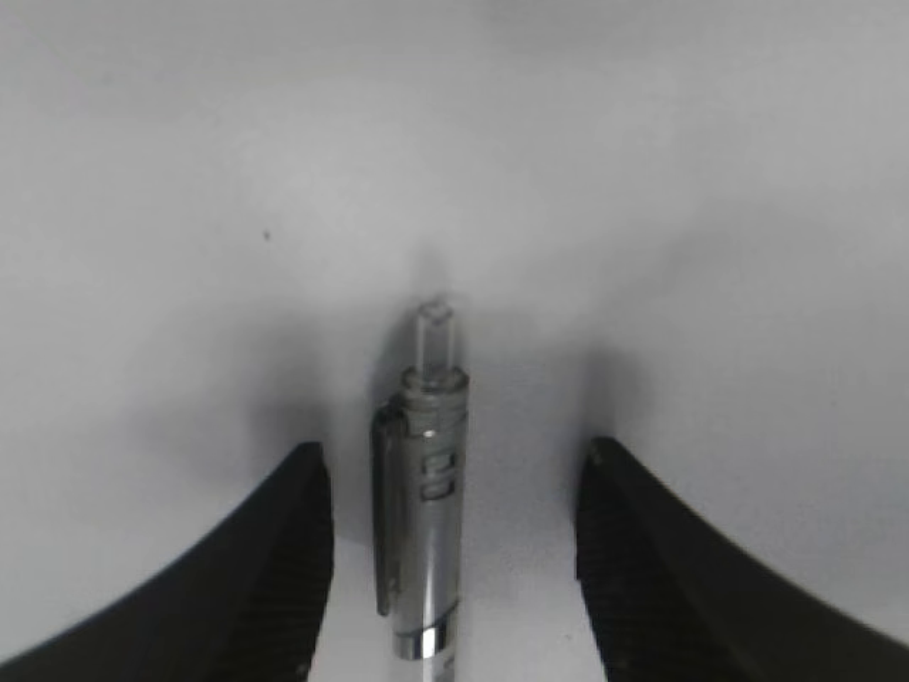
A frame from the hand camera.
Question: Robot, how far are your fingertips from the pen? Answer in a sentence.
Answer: The pen is 1.2 centimetres away.

